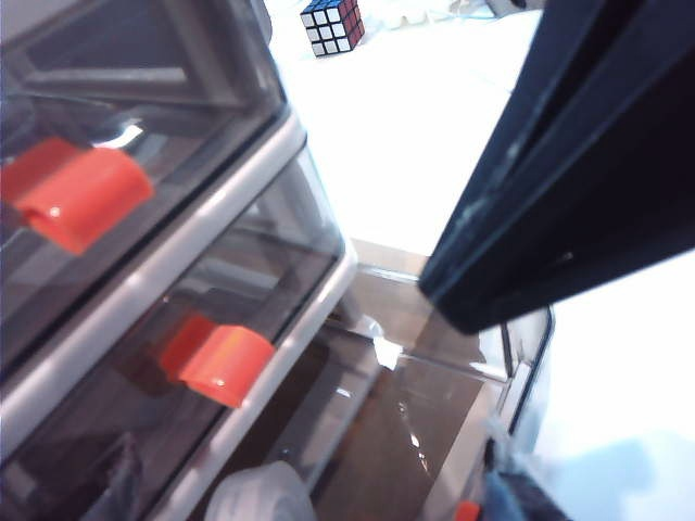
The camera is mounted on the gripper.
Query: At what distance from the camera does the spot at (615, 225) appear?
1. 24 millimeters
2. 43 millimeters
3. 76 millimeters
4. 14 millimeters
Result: 3.
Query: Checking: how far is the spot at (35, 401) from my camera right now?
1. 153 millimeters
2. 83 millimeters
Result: 2.
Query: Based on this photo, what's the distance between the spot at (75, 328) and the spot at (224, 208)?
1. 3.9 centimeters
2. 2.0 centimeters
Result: 1.
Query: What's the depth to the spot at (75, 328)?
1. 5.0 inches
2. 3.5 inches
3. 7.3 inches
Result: 2.
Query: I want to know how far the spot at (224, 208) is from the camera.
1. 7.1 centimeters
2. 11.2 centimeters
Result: 2.
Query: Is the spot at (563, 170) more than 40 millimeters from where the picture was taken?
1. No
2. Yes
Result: 2.
